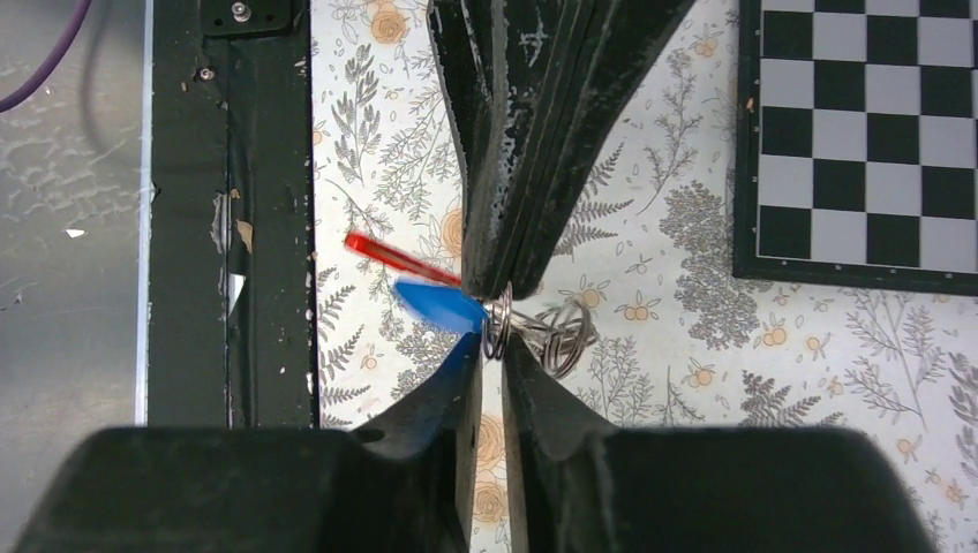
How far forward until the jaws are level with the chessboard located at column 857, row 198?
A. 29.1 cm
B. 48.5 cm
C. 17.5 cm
C
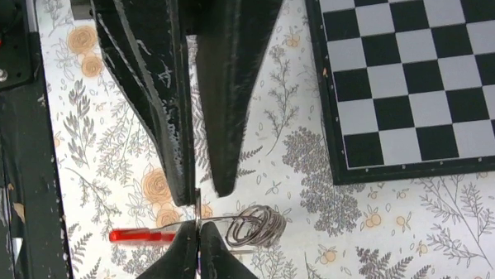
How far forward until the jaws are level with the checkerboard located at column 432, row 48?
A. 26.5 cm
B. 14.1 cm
A
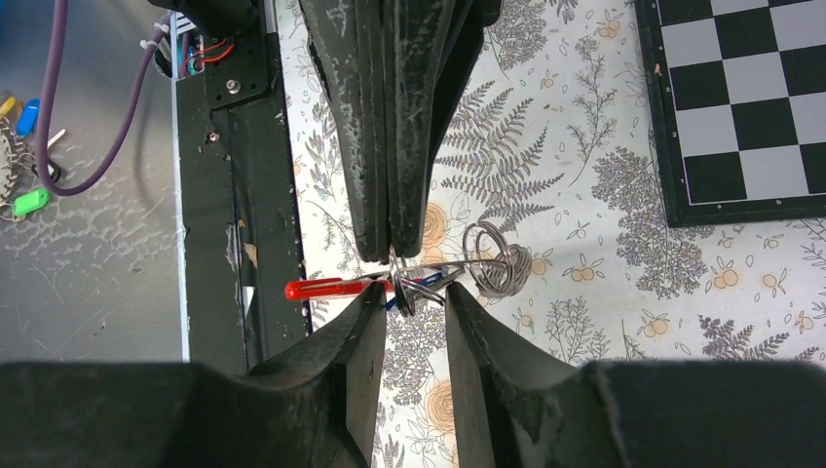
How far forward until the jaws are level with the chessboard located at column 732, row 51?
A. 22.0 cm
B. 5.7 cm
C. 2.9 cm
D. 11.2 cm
A
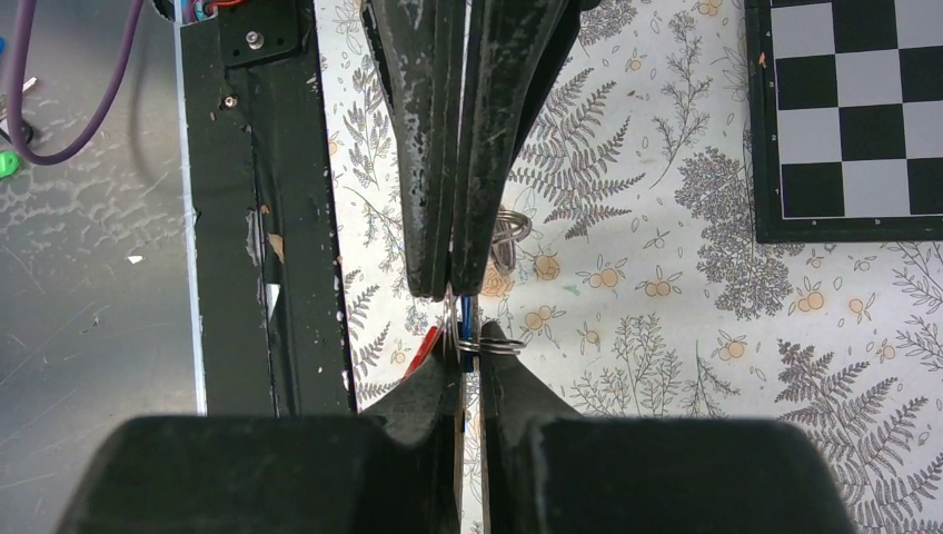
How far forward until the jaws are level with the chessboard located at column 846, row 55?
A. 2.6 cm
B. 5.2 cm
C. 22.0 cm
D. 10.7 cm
C
